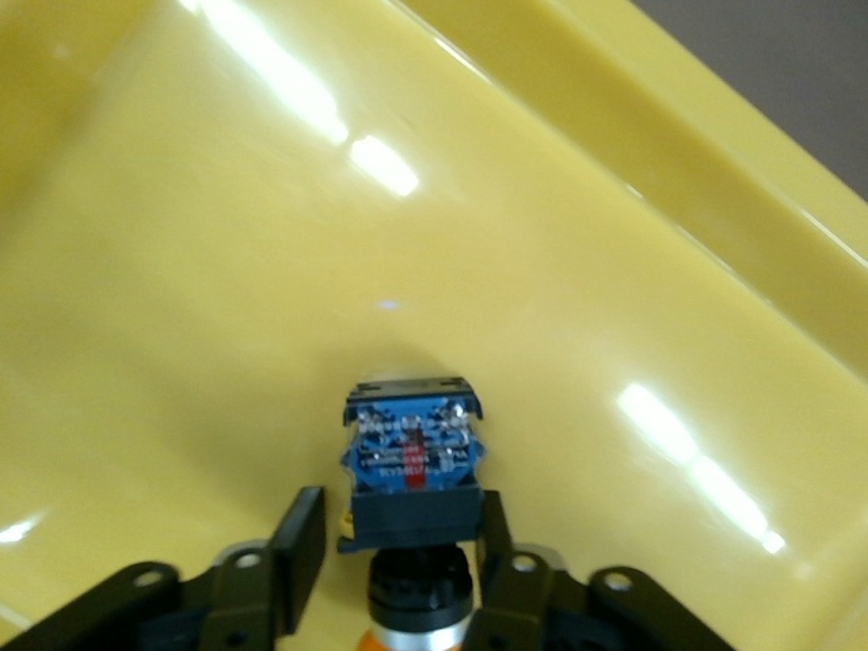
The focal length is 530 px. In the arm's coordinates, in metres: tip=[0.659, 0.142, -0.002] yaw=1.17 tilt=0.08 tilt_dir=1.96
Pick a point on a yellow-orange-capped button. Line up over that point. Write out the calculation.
Yellow-orange-capped button: at (407, 460)
Spot straight below the gripper: (402, 518)
Error right in the image ≈ 0.002 m
Error up in the image ≈ 0.029 m
Image right, in the arm's axes = (cos(yaw), sin(yaw)) = (cos(1.17), sin(1.17)) = (0.390, 0.921)
Image up, in the arm's axes = (-sin(yaw), cos(yaw)) = (-0.921, 0.390)
Move = error right * image right + error up * image up = 0.002 * (0.390, 0.921) + 0.029 * (-0.921, 0.390) = (-0.026, 0.013) m
Target = tip + move = (0.659, 0.142) + (-0.026, 0.013) = (0.633, 0.155) m
Distance to move = sqrt((-0.026)^2 + 0.013^2) = 0.029 m
Lined up to begin with (within 0.02 m)? 0.029 >= 0.02, so no
